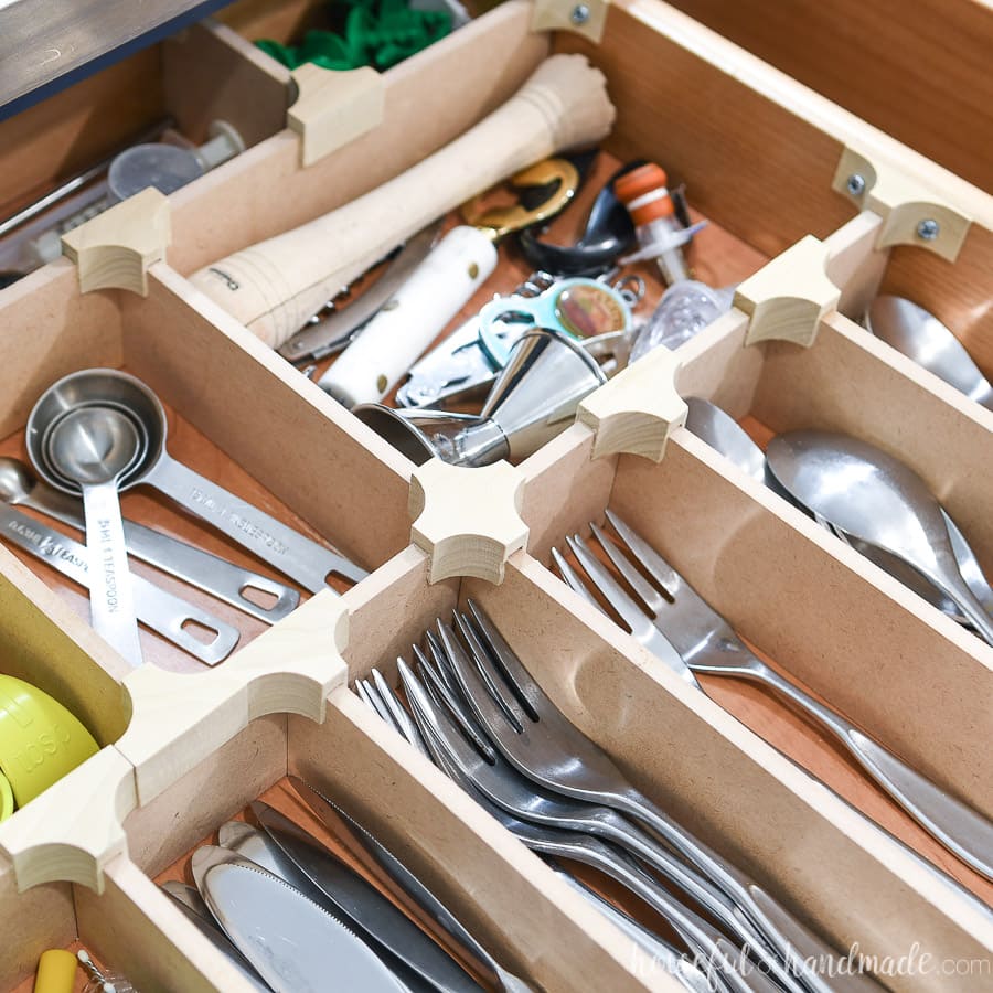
> Say the depth of the spot at (139,366). Report lengths in millimeters. Digits only.
810
> Camera distance of the plywood divider strip at pixel (269,418) (millimeters)? Digits only.
763
> I want to know how far the stainless steel fork at pixel (587,819) is from the camera. Report lengths in millimeters. Digits only.
684
